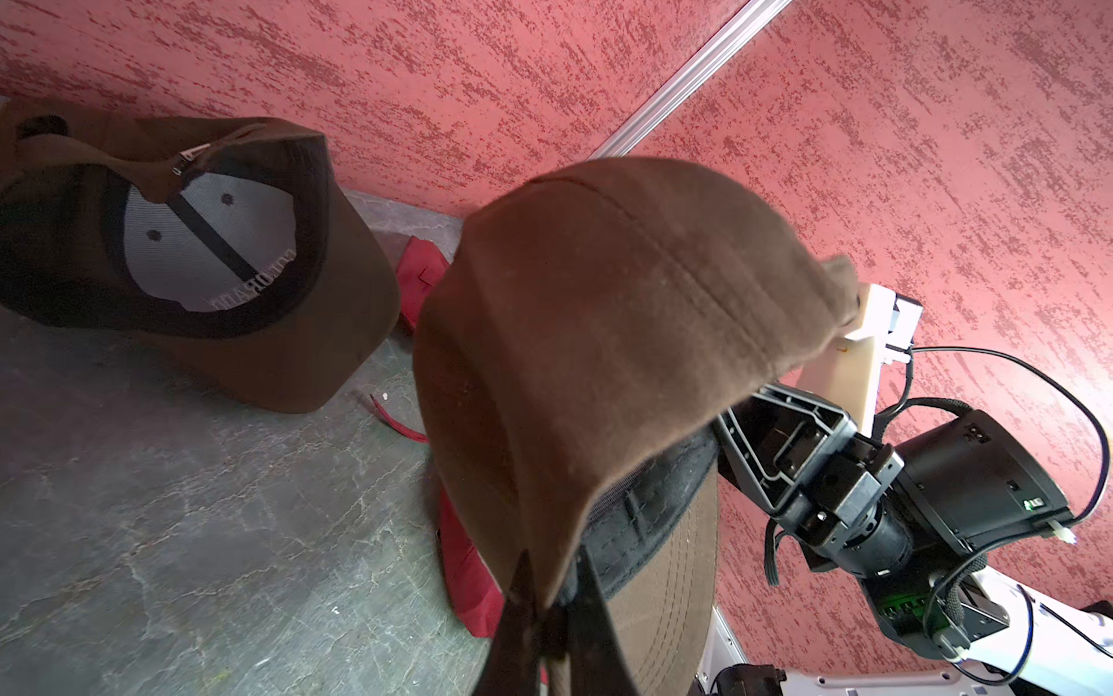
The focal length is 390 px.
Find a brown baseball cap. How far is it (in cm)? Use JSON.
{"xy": [632, 293], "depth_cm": 8.2}
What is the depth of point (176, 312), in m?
0.273
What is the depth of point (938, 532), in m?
0.247
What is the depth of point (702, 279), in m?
0.082
